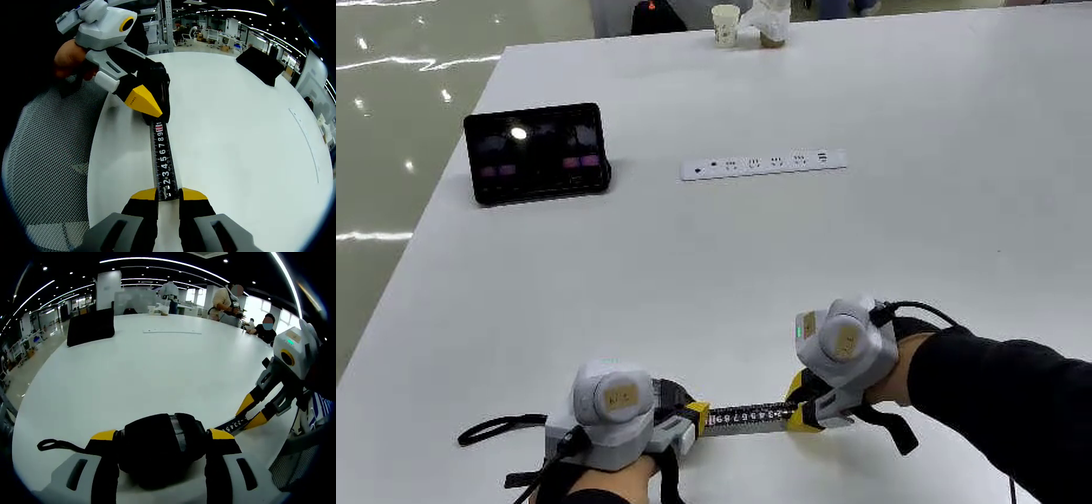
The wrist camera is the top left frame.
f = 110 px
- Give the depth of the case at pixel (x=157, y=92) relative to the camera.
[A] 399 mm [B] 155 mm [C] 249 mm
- [B]
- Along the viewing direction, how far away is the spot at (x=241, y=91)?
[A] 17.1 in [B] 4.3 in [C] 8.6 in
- [C]
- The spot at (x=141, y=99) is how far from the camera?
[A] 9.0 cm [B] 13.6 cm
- [B]
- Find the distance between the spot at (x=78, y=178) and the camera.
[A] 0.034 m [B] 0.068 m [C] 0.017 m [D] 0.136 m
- [D]
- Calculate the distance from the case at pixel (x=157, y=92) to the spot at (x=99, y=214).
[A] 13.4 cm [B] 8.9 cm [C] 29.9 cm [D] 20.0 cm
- [D]
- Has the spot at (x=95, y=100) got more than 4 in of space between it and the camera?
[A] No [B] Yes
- [B]
